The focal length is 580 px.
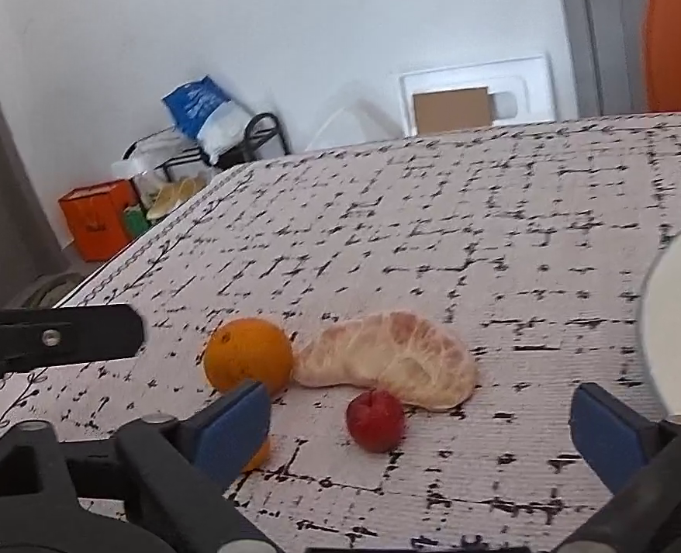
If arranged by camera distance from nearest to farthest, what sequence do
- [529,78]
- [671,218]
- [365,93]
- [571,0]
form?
[671,218] → [571,0] → [529,78] → [365,93]

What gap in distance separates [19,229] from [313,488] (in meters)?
2.807

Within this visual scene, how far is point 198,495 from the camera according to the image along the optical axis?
7.2 centimetres

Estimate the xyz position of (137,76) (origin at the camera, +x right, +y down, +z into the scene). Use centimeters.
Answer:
(-82.4, -77.5, 210.7)

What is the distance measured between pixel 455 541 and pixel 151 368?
8.22 inches

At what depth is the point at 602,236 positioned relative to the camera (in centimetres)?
29.5

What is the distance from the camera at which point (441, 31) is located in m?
1.603

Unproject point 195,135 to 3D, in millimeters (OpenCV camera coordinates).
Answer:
(-506, -474, 1902)

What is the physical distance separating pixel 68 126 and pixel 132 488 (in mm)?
2722

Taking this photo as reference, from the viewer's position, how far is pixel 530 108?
1.601 meters

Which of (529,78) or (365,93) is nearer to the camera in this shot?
(529,78)

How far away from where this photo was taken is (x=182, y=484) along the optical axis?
75 millimetres

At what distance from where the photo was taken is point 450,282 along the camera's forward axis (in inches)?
11.94

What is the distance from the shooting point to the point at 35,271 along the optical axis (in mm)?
2631

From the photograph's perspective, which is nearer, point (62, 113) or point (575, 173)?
point (575, 173)

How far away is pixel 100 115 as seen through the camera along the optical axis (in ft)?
7.501

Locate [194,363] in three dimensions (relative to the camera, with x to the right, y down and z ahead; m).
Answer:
(-0.082, 0.048, 0.315)

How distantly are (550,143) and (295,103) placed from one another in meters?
1.610

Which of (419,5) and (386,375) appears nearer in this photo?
(386,375)

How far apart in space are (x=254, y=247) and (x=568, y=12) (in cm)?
141.0

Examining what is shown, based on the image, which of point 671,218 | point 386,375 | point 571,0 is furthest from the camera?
point 571,0

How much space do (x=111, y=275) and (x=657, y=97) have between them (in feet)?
1.938

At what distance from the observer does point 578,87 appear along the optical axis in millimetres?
1519
